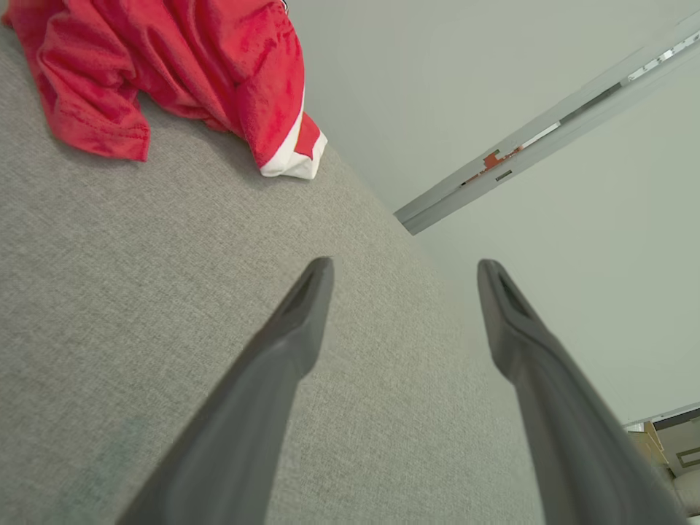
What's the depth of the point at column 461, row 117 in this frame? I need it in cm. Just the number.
64

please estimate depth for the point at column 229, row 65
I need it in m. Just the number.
0.22

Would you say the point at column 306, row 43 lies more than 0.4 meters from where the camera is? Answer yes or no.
Yes

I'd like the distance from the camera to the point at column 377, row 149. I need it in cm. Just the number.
71

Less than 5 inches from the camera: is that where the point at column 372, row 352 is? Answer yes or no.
No

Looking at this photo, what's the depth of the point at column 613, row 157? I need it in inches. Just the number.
24

